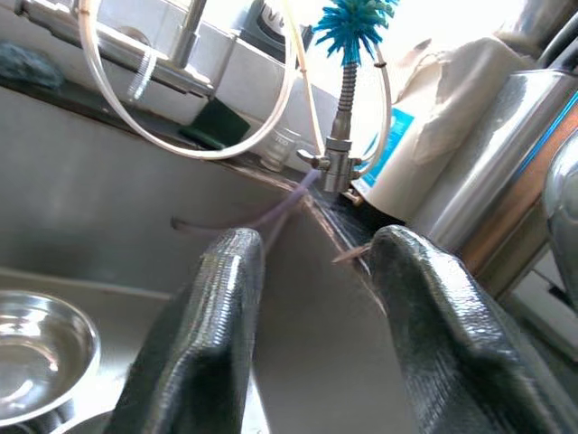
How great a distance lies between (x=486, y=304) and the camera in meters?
0.062

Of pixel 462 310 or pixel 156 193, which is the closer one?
pixel 462 310

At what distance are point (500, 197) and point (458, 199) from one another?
36mm

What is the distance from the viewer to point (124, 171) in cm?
41.6

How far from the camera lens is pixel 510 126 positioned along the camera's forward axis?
326mm

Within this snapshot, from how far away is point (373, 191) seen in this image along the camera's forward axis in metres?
0.479

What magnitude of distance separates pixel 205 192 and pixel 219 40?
184 millimetres

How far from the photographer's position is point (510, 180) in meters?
0.327

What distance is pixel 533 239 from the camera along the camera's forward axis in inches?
13.54

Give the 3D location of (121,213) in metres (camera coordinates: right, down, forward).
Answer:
(-0.210, -0.004, 0.439)

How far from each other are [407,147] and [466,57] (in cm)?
11.8

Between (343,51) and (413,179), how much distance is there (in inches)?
7.49

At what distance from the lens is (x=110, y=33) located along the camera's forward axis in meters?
0.356

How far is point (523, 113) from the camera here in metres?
0.320

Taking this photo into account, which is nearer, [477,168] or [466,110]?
[477,168]

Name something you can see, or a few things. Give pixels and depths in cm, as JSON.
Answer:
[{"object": "small steel bowl", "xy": [41, 347], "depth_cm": 38.6}]

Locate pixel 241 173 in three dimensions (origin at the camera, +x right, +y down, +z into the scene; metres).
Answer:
(-0.066, -0.056, 0.462)
